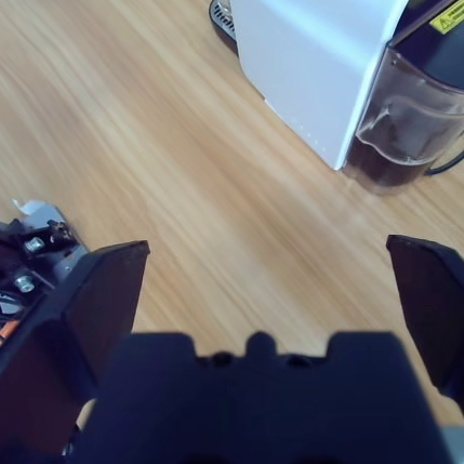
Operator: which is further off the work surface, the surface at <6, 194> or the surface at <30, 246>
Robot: The surface at <30, 246> is higher.
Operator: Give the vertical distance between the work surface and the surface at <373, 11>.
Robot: It's 18.0 centimeters up.
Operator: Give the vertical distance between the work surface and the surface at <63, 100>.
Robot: Its height is 0.0 centimeters.
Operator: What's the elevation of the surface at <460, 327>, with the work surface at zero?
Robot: It's 25.0 centimeters up.
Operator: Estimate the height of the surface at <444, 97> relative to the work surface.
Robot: Its height is 16.0 centimeters.
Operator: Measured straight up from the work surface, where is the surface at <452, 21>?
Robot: It's 16.7 centimeters up.
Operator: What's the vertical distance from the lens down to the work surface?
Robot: The camera is at 34.0 centimeters.
